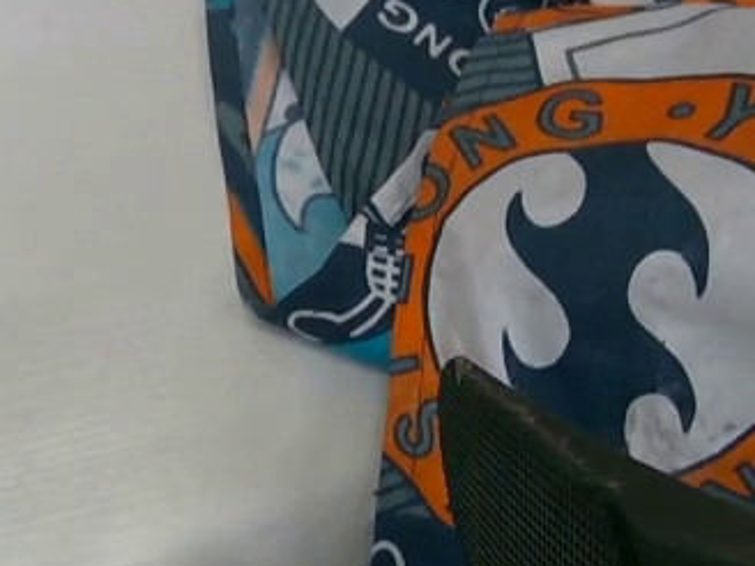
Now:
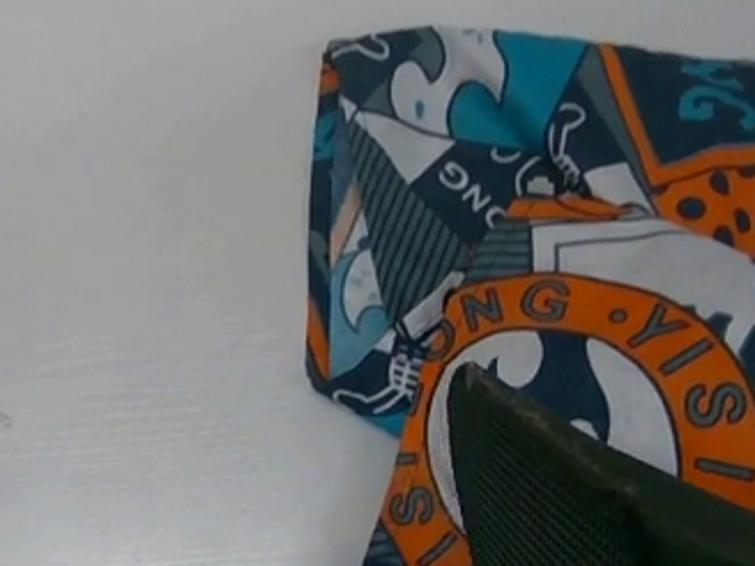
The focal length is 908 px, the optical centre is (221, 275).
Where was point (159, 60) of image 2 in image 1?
out of view
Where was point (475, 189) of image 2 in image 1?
[429, 30]
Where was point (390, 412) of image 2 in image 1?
[374, 333]
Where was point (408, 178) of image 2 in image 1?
[339, 22]
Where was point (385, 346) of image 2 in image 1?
[354, 238]
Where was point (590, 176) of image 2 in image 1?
out of view
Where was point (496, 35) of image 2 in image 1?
out of view
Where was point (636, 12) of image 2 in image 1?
out of view
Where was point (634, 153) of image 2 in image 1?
out of view
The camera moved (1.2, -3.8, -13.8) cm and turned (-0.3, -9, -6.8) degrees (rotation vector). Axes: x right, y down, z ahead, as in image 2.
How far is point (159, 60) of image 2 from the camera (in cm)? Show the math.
Same point in image 1: out of view, so can't triangulate
Depth ≈ 50.8 cm
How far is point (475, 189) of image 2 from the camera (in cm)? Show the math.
Same point in image 1: (429, 30)
Lens distortion: small
With the camera's turn undone = (429, 30) rotated by (0.3, 9, 6.8) degrees = (616, 48)
Parallax in x = 616 − 475 = 141 px
Pixels from centre = 616 − 221 = 395 px
Depth = (focal length × move right − pixels from centre × move ahead) / parallax = (908 × 1.2 − 395 × (-13.8)) / 141 = (1089.6 − (-5451)) / 141 = 6540.6 / 141 = 46.4 cm
